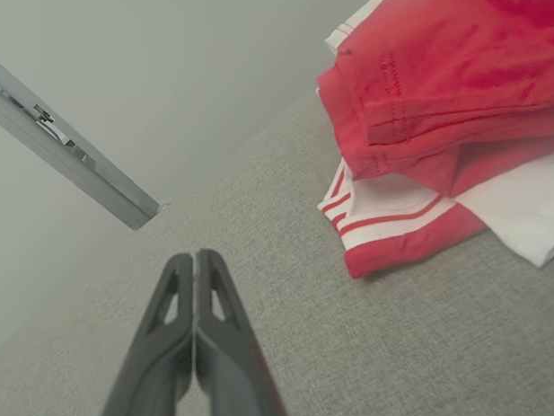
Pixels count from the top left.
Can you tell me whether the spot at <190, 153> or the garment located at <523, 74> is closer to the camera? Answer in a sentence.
That's the garment located at <523, 74>.

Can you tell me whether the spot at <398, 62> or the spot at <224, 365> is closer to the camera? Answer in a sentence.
That's the spot at <224, 365>.

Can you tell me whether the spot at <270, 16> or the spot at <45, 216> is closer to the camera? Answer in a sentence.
That's the spot at <270, 16>.

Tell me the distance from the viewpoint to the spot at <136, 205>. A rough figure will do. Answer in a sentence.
That's 73 cm.

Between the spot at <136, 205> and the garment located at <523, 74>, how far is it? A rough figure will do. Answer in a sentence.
They're about 63 cm apart.

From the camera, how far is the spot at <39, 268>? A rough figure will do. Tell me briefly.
About 75 cm from the camera.

